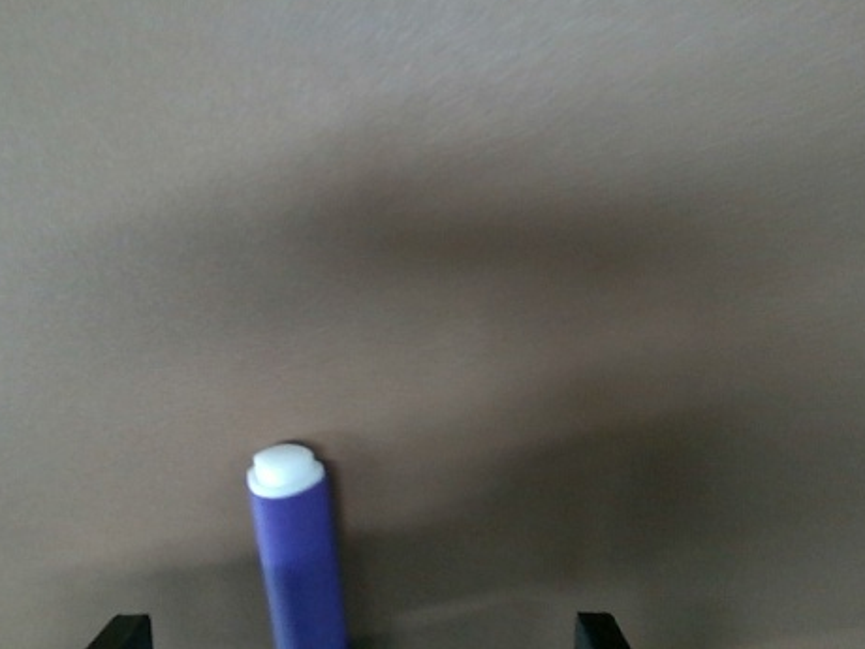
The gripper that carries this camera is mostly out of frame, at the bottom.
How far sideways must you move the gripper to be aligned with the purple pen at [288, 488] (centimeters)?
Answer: Left: 1.3 cm.
